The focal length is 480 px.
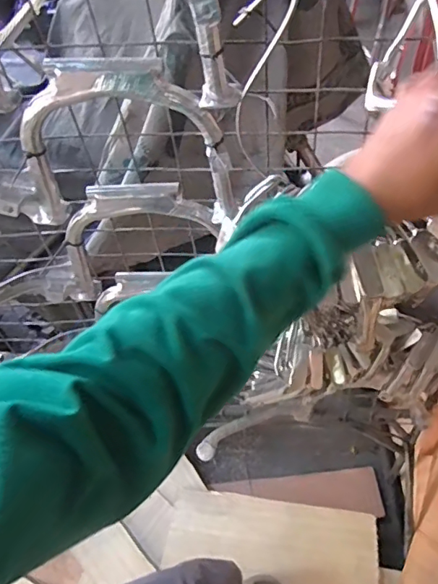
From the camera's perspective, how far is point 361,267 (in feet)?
1.638

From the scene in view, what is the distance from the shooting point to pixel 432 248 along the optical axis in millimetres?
505

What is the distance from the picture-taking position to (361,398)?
3.655 ft

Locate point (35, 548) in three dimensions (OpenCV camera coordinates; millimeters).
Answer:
(-102, 141, 288)

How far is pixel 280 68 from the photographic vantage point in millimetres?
798

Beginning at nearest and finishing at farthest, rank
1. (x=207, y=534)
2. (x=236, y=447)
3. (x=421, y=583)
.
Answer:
(x=421, y=583), (x=207, y=534), (x=236, y=447)

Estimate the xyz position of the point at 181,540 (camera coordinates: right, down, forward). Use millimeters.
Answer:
(-102, 681, 1417)

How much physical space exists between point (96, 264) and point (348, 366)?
42.9 centimetres

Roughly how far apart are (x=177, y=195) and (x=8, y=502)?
45.0cm

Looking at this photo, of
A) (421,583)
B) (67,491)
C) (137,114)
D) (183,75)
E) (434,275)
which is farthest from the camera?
(421,583)

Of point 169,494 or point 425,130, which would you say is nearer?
point 425,130

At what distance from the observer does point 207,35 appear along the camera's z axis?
17.14 inches

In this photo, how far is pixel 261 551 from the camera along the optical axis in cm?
134.2

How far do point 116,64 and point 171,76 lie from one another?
26.9 centimetres

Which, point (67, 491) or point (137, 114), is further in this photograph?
point (137, 114)

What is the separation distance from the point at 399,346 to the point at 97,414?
610 millimetres

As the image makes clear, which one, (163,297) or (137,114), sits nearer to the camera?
(163,297)

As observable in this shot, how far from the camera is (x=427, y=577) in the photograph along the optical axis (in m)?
1.236

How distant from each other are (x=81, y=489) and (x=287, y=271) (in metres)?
0.176

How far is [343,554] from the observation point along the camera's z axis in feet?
4.319

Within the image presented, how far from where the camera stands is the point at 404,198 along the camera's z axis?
30.7cm

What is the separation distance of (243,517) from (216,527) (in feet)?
0.255

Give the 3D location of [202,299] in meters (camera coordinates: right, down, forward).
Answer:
(-0.010, 0.004, 0.315)
